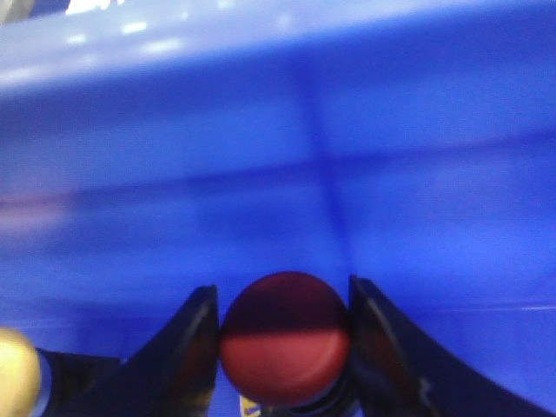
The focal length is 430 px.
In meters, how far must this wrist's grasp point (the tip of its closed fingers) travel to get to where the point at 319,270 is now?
0.04

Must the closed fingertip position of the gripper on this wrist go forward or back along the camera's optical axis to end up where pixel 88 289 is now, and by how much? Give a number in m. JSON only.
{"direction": "forward", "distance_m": 0.054}

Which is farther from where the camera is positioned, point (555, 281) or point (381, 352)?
point (555, 281)

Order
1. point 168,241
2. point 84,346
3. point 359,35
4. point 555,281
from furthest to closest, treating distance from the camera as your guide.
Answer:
point 84,346 > point 555,281 > point 168,241 > point 359,35

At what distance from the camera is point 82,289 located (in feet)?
0.56

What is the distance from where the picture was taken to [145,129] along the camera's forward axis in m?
0.08

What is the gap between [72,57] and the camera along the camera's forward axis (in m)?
0.07

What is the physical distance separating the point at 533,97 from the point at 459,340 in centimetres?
13.7

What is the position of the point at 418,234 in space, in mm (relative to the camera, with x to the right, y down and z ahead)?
(40, 10, 121)

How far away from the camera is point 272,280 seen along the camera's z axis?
113mm

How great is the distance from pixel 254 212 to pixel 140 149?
35 millimetres

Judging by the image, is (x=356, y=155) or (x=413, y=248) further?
(x=413, y=248)

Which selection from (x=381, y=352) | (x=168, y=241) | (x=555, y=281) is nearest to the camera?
(x=381, y=352)

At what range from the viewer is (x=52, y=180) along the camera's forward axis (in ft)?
0.31

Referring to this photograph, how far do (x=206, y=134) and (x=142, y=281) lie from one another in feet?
0.33

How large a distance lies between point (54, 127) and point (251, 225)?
0.179 ft

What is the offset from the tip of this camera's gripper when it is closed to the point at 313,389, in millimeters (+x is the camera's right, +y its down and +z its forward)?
(5, 11, -20)

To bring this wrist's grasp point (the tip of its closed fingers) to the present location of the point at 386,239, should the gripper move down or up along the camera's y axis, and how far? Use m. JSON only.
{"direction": "up", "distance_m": 0.020}

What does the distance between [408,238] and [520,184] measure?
0.116 ft

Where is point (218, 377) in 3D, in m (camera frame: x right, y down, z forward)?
(-0.026, 0.081, 0.195)

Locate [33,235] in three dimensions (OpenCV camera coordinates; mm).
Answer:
(-68, 10, 121)

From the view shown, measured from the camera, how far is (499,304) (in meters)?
0.18

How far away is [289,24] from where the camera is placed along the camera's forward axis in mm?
60

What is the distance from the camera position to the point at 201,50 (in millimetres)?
63

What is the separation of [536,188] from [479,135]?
2.9cm

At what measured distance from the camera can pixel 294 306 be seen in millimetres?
106

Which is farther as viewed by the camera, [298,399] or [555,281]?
[555,281]
